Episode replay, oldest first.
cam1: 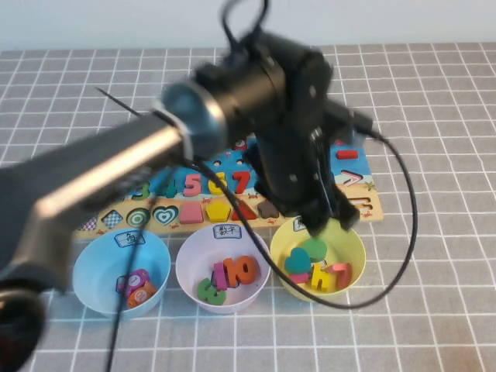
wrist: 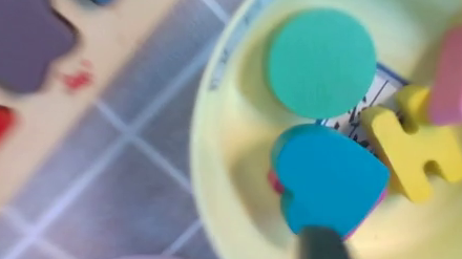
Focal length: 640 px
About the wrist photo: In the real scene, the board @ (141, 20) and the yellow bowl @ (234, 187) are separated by 0.06 m, point to point.
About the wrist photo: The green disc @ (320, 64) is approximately 0.03 m in width.
